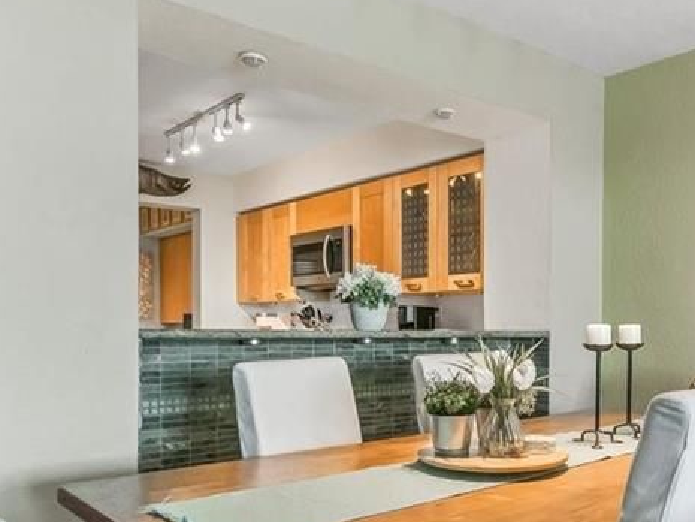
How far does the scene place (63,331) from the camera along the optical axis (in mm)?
2173

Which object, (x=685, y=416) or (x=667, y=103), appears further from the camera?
(x=667, y=103)

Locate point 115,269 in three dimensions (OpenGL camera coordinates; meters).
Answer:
(-0.69, -0.04, -2.29)

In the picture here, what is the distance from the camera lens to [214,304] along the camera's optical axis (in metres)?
6.40

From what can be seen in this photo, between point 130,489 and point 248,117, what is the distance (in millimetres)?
3315

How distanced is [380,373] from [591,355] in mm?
1381

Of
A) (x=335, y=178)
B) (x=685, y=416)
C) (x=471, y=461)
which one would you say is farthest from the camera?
(x=335, y=178)

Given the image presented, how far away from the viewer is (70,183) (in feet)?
7.34

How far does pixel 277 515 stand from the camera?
1.48m

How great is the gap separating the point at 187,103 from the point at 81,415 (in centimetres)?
270

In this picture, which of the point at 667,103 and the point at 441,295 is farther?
the point at 441,295

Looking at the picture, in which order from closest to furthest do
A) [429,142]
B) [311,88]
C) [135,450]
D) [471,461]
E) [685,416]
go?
[685,416]
[471,461]
[135,450]
[311,88]
[429,142]

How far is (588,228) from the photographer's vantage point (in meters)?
3.70

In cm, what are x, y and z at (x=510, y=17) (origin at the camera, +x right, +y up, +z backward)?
(74, 108, -319)

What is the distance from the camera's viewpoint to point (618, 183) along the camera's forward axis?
372 centimetres

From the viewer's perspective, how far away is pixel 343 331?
2.90m

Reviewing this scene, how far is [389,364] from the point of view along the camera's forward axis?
10.0 feet

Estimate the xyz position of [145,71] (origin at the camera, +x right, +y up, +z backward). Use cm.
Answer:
(-100, 95, -390)

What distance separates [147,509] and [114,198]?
107 cm

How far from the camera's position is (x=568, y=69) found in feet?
12.0

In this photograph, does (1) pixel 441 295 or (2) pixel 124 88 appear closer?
(2) pixel 124 88

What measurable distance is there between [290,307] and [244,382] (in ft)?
12.7

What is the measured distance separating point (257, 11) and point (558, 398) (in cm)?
230
